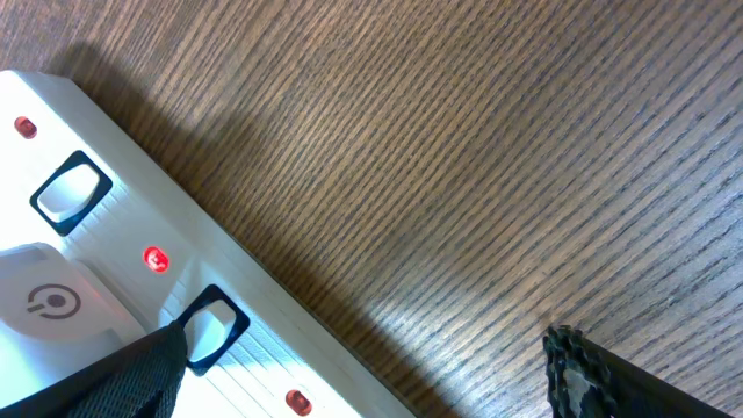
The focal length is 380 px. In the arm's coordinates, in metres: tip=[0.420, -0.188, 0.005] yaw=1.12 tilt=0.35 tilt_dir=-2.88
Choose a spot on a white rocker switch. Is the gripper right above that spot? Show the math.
White rocker switch: pixel (209, 328)
Spot straight below the gripper: (379, 319)
Error right in the image ≈ -0.041 m
Error up in the image ≈ 0.002 m
Image right, in the arm's axes = (cos(yaw), sin(yaw)) = (cos(1.12), sin(1.12)) = (0.436, 0.900)
Image up, in the arm's axes = (-sin(yaw), cos(yaw)) = (-0.900, 0.436)
Move = error right × image right + error up × image up = -0.041 × (0.436, 0.900) + 0.002 × (-0.900, 0.436) = (-0.020, -0.036) m
Goal = tip + move = (0.420, -0.188) + (-0.020, -0.036) = (0.400, -0.224) m
Length of the move = √((-0.020)² + (-0.036)²) = 0.041 m
Lined up (within 0.02 m)? 0.041 ≥ 0.02, so no
